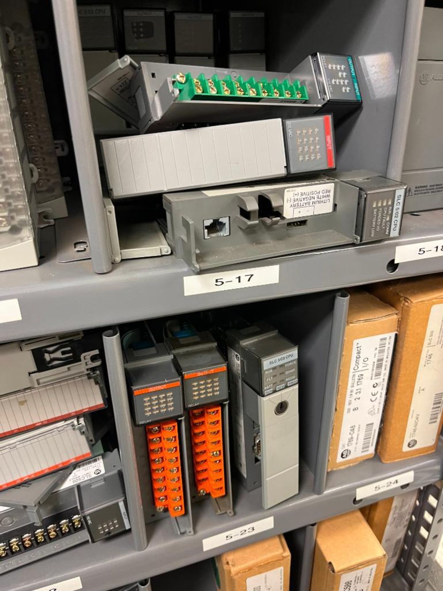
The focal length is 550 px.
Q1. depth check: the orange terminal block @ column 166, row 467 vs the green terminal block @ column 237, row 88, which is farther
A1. the orange terminal block

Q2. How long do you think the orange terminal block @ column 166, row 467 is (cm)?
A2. around 7.6 centimetres

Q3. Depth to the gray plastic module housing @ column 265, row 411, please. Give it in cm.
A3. around 44.5 centimetres

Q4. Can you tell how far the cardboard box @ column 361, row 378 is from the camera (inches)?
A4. around 18.9 inches

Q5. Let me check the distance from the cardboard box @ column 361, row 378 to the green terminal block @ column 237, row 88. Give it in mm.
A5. around 264 millimetres

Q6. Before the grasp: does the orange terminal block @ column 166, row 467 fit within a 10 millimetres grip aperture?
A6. no

